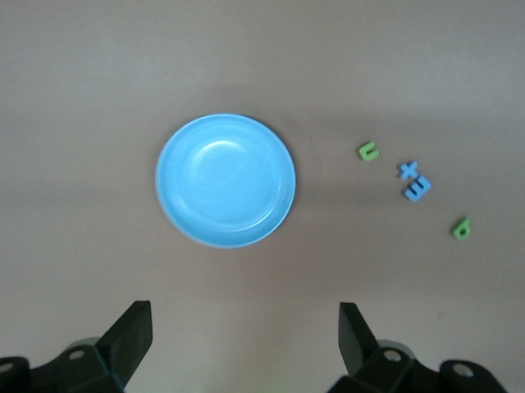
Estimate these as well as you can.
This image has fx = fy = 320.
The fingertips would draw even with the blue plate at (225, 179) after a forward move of 32.1 centimeters.
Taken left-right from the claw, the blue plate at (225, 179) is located 4.9 centimeters to the left.
